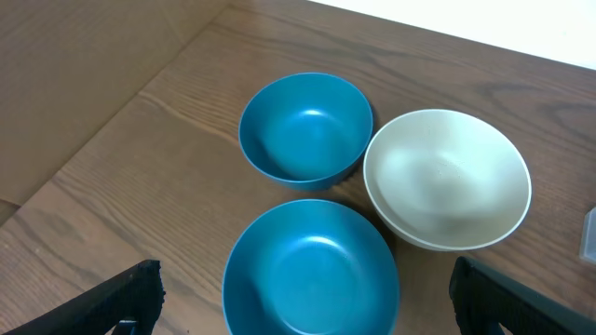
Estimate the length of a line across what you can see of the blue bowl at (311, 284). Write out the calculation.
Physical size ~ 16.7 cm
Edge pixels: (226, 267), (395, 267)
Size in the image = 395 - 226 = 169 px
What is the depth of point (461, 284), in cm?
8.9
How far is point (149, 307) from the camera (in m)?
0.09
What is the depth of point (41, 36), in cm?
39.4
